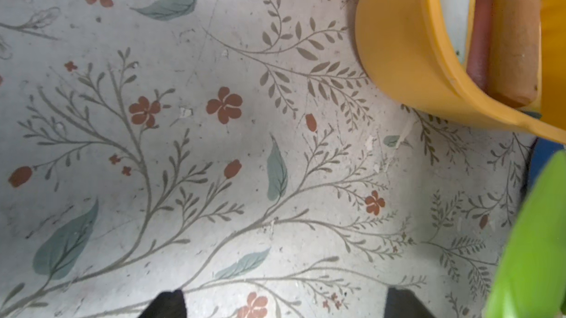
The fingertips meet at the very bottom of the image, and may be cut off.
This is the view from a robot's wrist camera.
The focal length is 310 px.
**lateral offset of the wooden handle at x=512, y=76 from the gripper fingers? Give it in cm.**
Maybe 12.4 cm right.

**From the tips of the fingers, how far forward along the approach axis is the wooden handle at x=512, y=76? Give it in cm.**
It's 9.6 cm.

